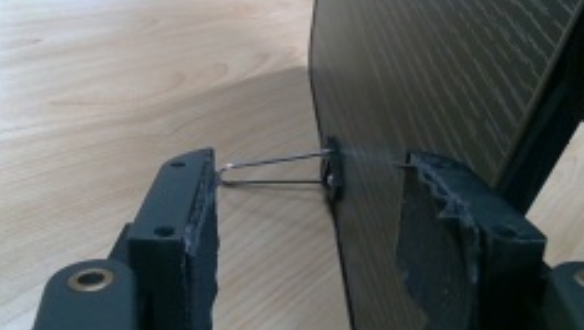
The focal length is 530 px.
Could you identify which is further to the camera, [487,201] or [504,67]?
[504,67]

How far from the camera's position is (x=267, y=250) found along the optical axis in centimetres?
28.5

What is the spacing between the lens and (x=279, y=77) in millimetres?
418

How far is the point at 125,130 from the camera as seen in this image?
305mm

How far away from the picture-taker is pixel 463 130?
0.523 feet

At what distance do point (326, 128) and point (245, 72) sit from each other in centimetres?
8.6

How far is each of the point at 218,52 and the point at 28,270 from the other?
0.773 ft

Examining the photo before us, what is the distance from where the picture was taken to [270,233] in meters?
0.295

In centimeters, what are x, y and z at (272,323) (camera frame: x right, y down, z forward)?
(-1.0, 7.7, 25.3)

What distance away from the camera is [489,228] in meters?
0.080

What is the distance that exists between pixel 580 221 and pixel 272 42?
291mm

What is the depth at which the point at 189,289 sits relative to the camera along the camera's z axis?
0.253ft

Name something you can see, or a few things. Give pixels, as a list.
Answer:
- thin wire hook (277, 169)

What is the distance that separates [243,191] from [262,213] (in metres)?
0.018

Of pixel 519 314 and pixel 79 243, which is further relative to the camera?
pixel 79 243

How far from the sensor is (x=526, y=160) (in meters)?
0.117

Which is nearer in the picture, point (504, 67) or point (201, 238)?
point (201, 238)

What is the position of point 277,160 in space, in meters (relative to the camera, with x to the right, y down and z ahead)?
(-0.010, -0.003, 0.340)
